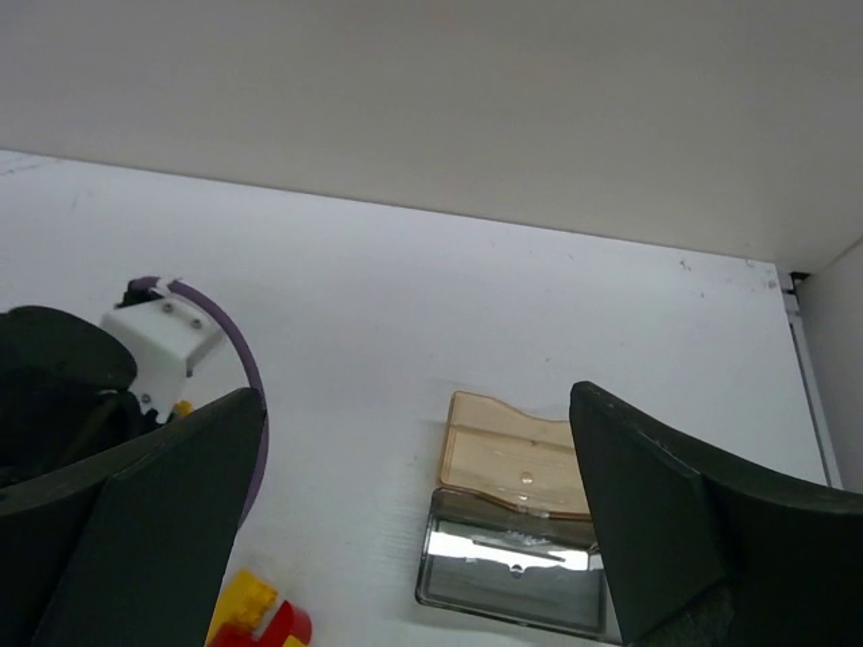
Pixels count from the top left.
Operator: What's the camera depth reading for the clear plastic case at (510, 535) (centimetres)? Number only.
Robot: 44.3
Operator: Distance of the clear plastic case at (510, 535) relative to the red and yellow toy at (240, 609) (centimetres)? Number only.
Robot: 21.4
